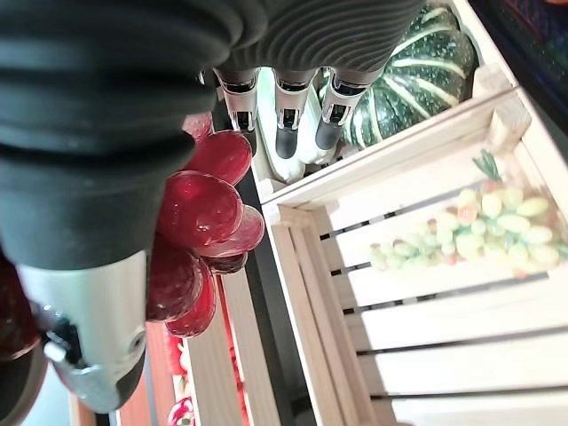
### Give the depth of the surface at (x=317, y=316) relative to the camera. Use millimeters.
503 millimeters

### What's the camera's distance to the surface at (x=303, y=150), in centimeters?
49 centimeters

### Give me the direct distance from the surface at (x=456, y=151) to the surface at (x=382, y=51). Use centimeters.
43 centimeters

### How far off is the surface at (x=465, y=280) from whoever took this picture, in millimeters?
432 millimeters

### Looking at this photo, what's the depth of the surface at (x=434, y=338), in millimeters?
452 millimeters

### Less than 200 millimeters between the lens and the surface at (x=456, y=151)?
No

